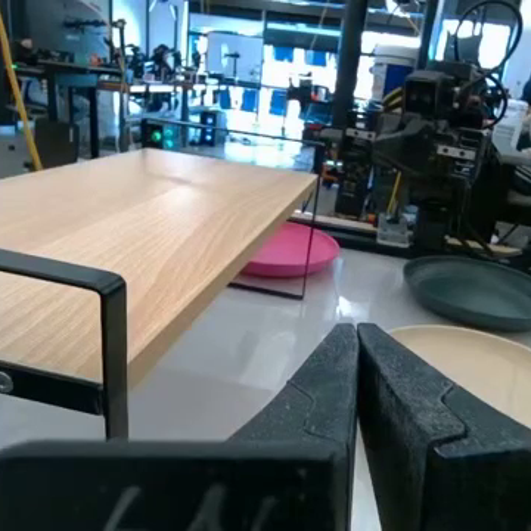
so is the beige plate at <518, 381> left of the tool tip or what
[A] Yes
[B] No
B
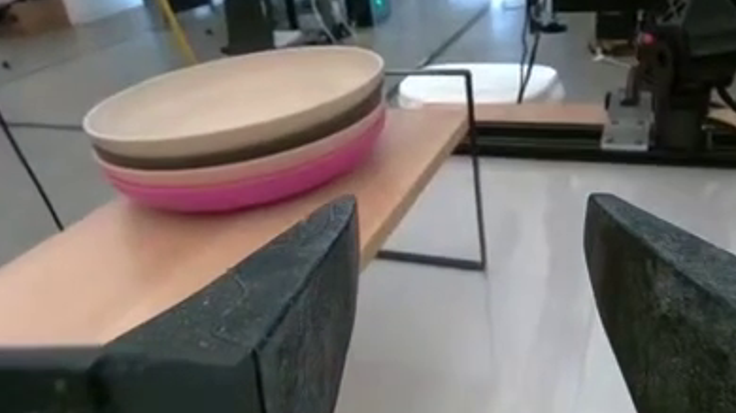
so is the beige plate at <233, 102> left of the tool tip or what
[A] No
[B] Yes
B
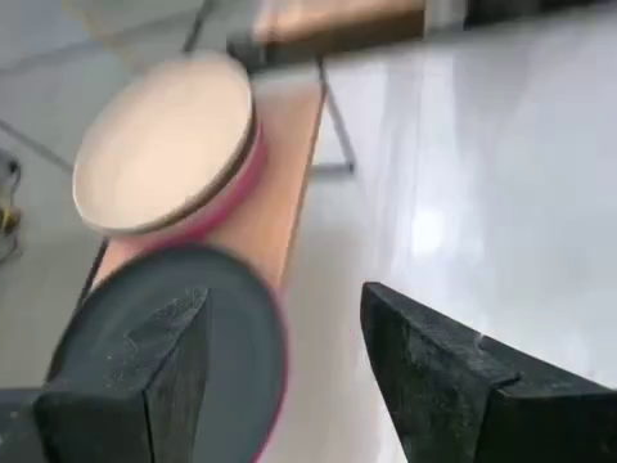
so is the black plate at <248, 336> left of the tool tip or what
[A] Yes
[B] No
A
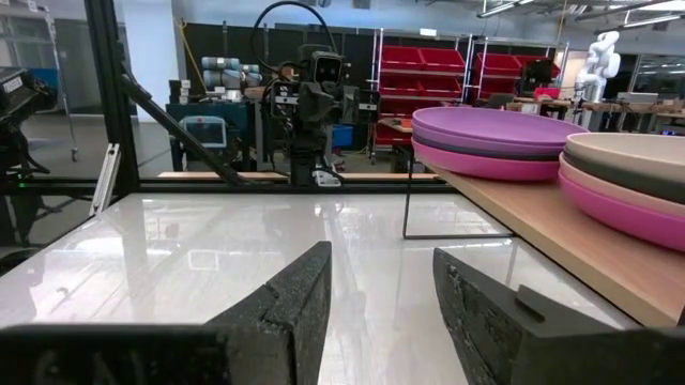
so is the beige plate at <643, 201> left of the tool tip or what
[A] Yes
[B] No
B
